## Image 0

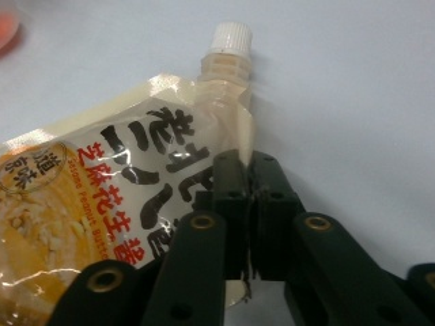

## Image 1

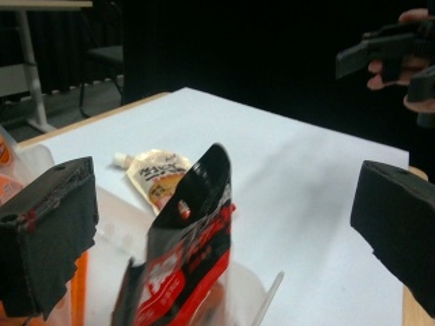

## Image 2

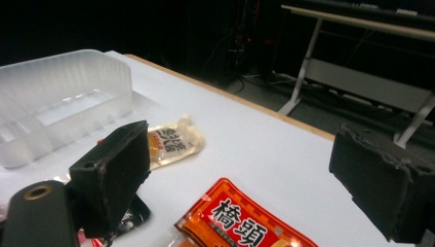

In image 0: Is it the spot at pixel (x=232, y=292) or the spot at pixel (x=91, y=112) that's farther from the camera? Depth comparison of the spot at pixel (x=232, y=292) and the spot at pixel (x=91, y=112): the farther is the spot at pixel (x=91, y=112).
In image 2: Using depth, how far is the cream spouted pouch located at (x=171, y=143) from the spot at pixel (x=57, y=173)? The direct distance between the cream spouted pouch located at (x=171, y=143) and the spot at pixel (x=57, y=173) works out to 6.5 inches.
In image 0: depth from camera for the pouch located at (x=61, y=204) From where the picture was taken, the pouch located at (x=61, y=204) is about 3.8 inches away.
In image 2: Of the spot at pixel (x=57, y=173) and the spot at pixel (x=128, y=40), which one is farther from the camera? Between the spot at pixel (x=128, y=40) and the spot at pixel (x=57, y=173), the greater distance from the camera belongs to the spot at pixel (x=128, y=40).
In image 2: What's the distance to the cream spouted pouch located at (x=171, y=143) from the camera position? The distance between the lens and the cream spouted pouch located at (x=171, y=143) is 14.4 inches.
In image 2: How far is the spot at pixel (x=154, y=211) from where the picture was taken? Looking through the camera, the spot at pixel (x=154, y=211) is about 11.0 inches away.
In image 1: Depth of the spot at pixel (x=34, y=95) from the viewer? The spot at pixel (x=34, y=95) sits 63.7 inches from the camera.
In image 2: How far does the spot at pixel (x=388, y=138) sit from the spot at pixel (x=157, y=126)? The real-world distance between the spot at pixel (x=157, y=126) and the spot at pixel (x=388, y=138) is approximately 67.8 inches.
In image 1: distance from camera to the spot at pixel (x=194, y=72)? Along the camera's viewing axis, the spot at pixel (x=194, y=72) is 58.8 inches out.
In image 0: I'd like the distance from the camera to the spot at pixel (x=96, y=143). The camera sees the spot at pixel (x=96, y=143) at a depth of 4.3 inches.
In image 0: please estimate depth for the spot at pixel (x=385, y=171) The spot at pixel (x=385, y=171) sits 4.5 inches from the camera.
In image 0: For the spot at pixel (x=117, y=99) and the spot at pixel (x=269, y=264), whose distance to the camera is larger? Of the spot at pixel (x=117, y=99) and the spot at pixel (x=269, y=264), the more distant from the viewpoint is the spot at pixel (x=117, y=99).
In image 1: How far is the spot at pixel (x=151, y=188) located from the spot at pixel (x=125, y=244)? Taking depth into account, the spot at pixel (x=151, y=188) and the spot at pixel (x=125, y=244) are 3.5 inches apart.
